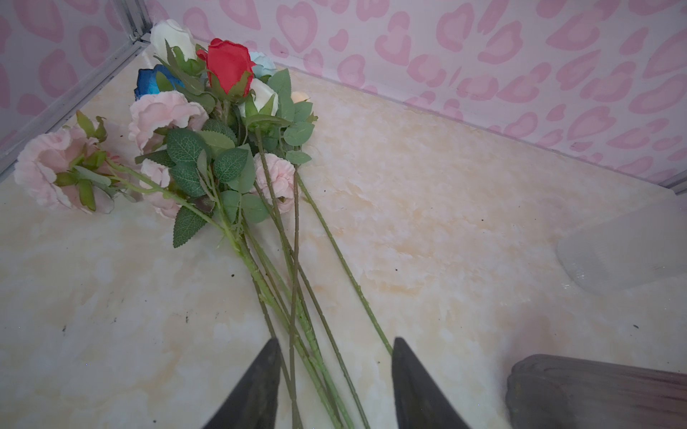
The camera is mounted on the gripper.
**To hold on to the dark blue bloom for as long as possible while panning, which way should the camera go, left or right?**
Left.

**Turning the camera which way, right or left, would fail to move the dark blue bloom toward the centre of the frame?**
Right.

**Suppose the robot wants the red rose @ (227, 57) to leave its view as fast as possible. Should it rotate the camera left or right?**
Right.

